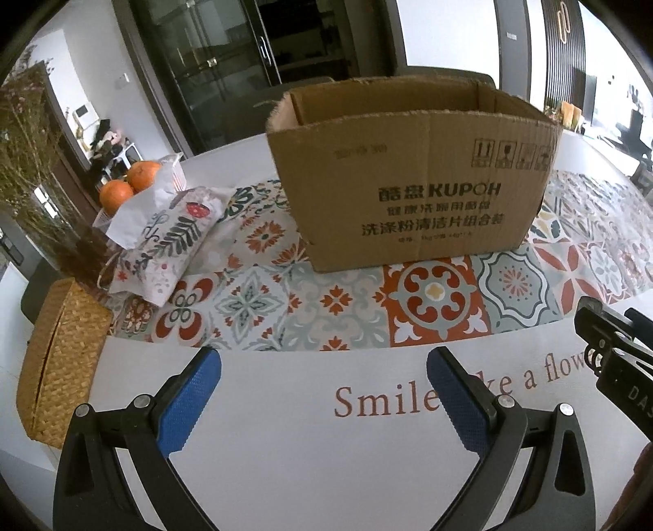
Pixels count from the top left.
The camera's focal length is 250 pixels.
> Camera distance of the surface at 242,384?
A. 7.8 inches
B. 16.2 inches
A
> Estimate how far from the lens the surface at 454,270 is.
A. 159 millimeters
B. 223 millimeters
B
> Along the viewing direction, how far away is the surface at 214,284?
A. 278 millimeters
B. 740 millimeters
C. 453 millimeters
A
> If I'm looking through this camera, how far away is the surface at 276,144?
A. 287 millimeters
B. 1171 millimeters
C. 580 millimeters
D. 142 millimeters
D
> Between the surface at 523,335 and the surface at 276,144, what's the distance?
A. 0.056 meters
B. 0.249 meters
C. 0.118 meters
B
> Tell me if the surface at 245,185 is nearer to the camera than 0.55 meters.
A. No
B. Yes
B
